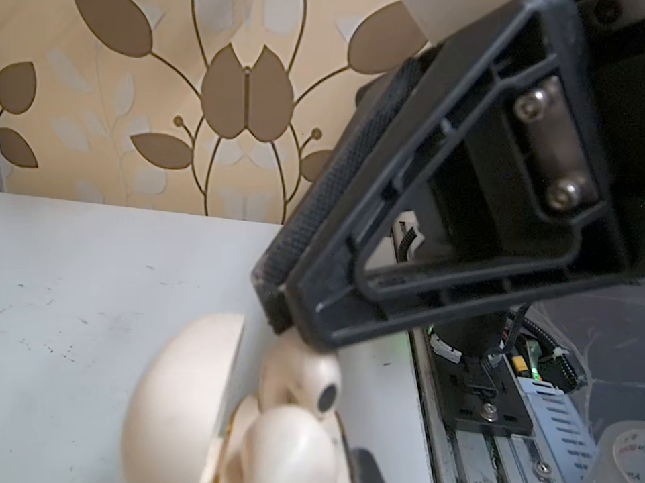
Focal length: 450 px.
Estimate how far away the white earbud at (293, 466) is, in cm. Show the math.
Physical size ~ 1.4 cm
Edge pixels: (241, 469), (337, 464)
Apparent size = sqrt((337 - 241)**2 + (469 - 464)**2) = 96 px
Distance = focal length * physical size / apparent size = 450 * 1.4 / 96 = 6.6 cm
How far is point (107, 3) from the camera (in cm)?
69.7
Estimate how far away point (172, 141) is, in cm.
76.0
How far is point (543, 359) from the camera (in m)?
0.44
